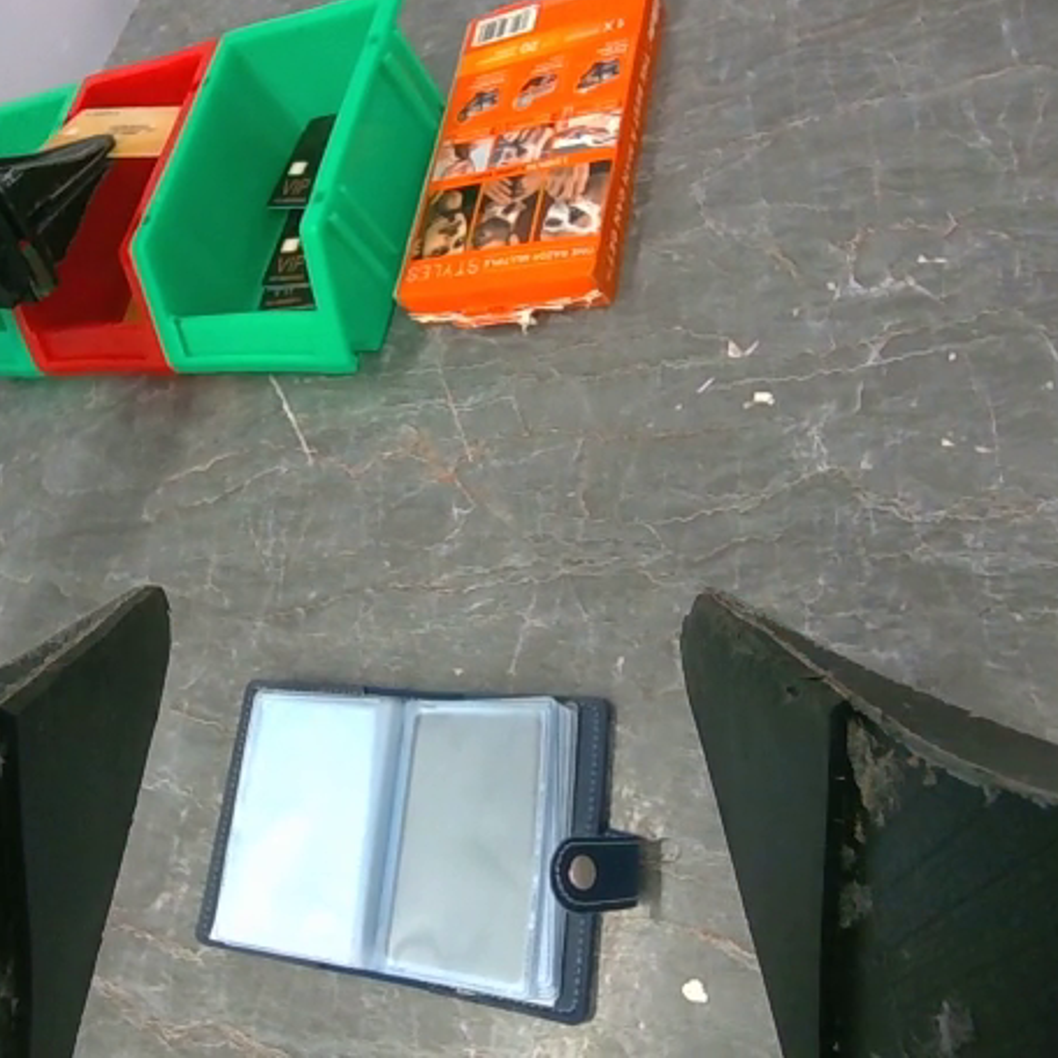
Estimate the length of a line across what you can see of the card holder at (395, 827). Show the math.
Real span ≈ 10.1 cm
Opposite edges: (394, 981), (415, 692)
Span in the image = √((415 - 394)² + (981 - 692)²) = 290 px
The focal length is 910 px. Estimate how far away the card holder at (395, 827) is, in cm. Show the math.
Distance from the camera = focal length × real span / span in the image = 910 × 10.1 / 290 = 31.7 cm
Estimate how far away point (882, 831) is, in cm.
8.5
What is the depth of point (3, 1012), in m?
0.092
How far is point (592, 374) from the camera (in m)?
0.382
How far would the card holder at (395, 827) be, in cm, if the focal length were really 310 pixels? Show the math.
Distance from the camera = focal length × real span / span in the image = 310 × 10.1 / 290 = 10.8 cm
